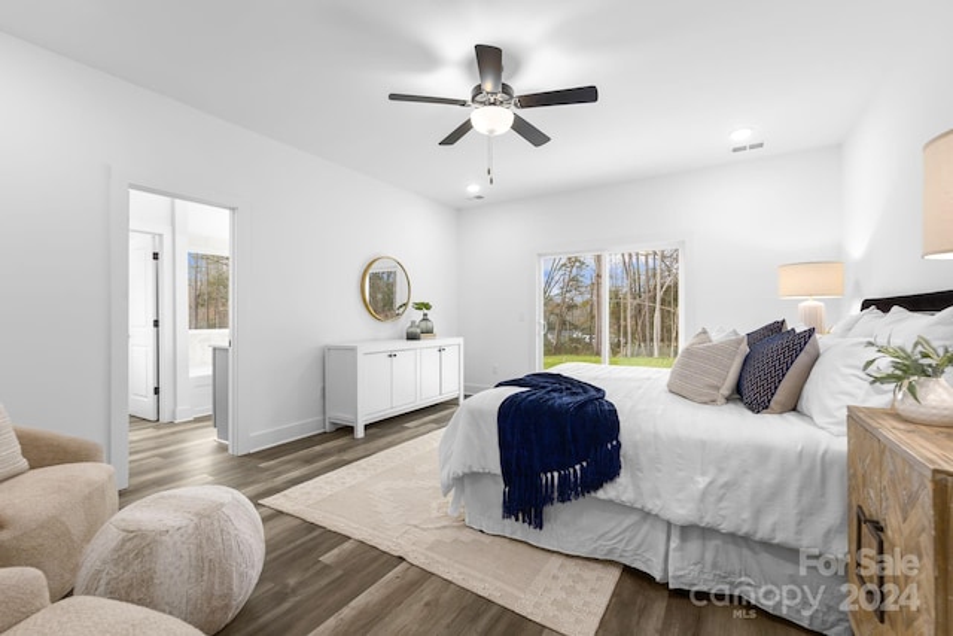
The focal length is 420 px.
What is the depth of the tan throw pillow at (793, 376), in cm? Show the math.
Edges: (817, 334), (768, 413)
Physical span ~ 41.3 cm
Span in pixels = sqrt((817 - 768)**2 + (413 - 334)**2) = 93 px
Distance = focal length * physical span / span in pixels = 420 * 41.3 / 93 = 186.5 cm
